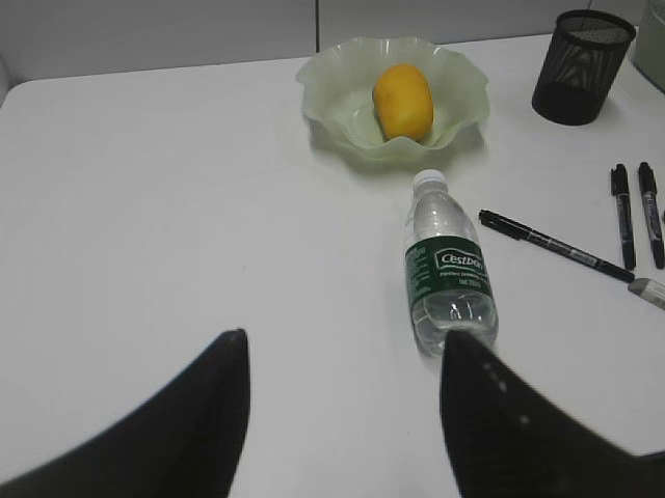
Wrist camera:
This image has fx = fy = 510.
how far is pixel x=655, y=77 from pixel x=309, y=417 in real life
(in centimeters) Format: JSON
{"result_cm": 59.4}
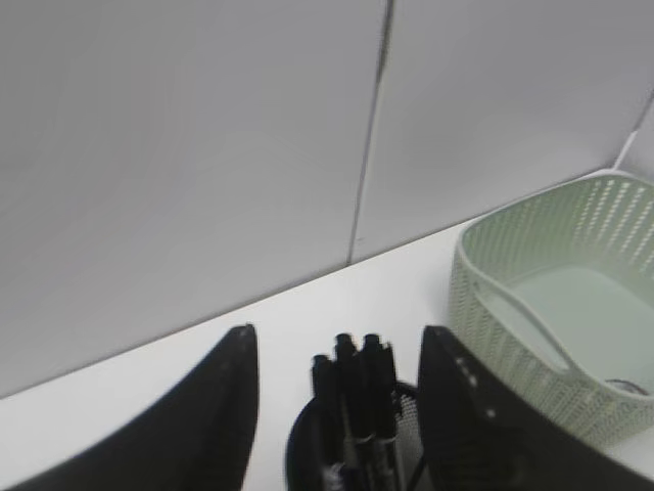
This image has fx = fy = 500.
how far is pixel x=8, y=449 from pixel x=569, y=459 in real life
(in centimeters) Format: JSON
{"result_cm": 32.3}
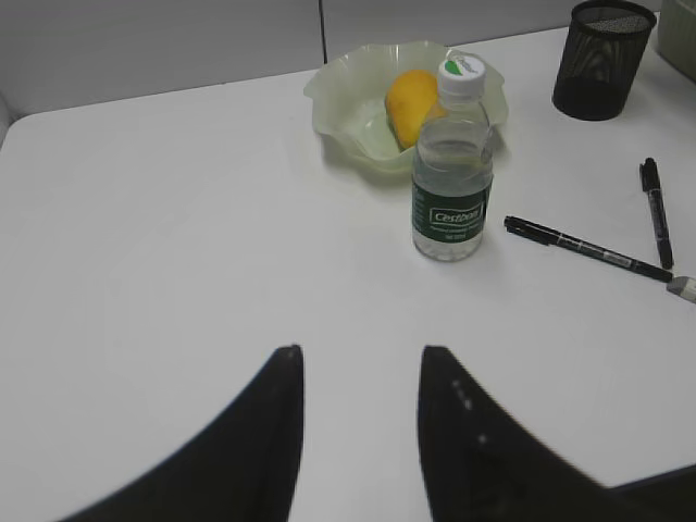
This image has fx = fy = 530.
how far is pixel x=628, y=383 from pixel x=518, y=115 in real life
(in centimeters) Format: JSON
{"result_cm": 33.0}
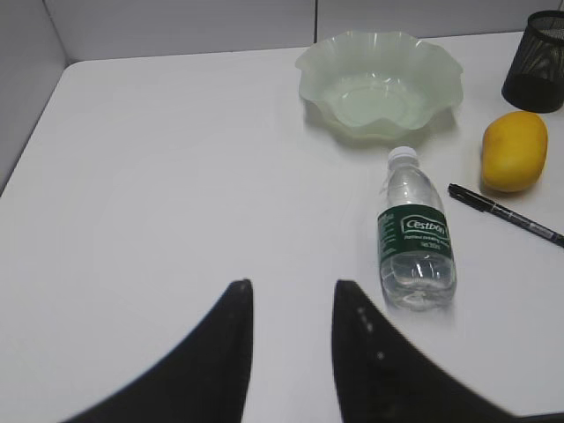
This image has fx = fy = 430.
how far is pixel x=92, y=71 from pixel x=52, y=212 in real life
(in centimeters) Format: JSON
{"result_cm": 28.8}
